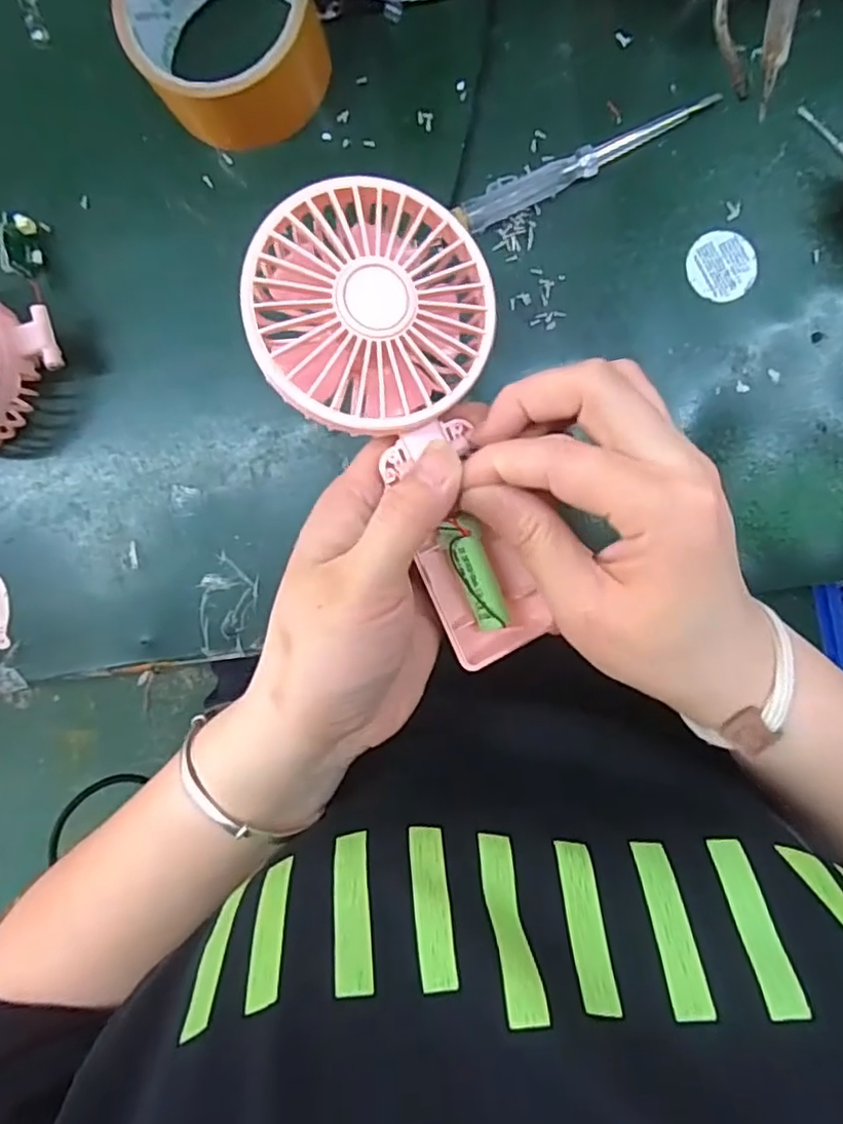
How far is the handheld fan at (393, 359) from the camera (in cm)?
24.3
